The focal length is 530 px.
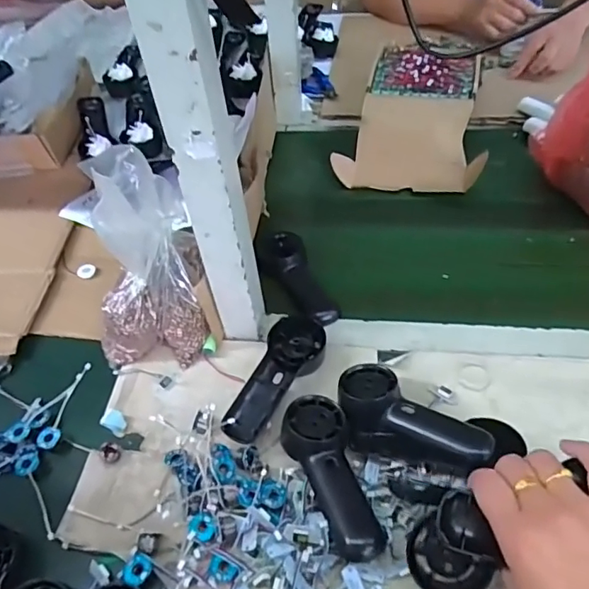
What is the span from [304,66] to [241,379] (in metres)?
0.568

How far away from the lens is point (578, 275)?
634 millimetres

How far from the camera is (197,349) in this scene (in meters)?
0.578

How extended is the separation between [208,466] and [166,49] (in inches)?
13.50

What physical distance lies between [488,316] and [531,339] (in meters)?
0.051

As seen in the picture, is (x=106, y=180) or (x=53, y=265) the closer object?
(x=106, y=180)

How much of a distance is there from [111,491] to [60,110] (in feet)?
2.041

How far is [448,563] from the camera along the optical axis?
40.8cm

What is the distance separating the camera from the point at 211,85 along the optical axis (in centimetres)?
38.0

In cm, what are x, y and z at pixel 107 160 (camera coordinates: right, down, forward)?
(-19.2, -13.8, 54.1)

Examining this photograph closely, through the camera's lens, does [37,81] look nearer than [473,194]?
No

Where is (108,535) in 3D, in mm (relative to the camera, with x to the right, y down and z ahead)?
(-164, 212, 465)

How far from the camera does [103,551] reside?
0.455 meters

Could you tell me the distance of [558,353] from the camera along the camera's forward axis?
1.822 feet

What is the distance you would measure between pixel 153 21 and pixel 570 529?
41.8 cm

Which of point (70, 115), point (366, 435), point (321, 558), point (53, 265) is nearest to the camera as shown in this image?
point (321, 558)

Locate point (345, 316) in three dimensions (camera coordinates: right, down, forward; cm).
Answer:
(5.9, 2.6, 61.6)

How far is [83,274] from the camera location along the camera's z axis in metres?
0.694

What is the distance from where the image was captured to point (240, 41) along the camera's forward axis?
972mm

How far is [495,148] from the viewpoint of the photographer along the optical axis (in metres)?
0.786

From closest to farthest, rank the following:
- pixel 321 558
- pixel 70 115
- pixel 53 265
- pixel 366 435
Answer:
1. pixel 321 558
2. pixel 366 435
3. pixel 53 265
4. pixel 70 115

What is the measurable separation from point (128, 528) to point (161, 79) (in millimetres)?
379

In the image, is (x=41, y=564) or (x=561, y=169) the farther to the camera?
(x=561, y=169)
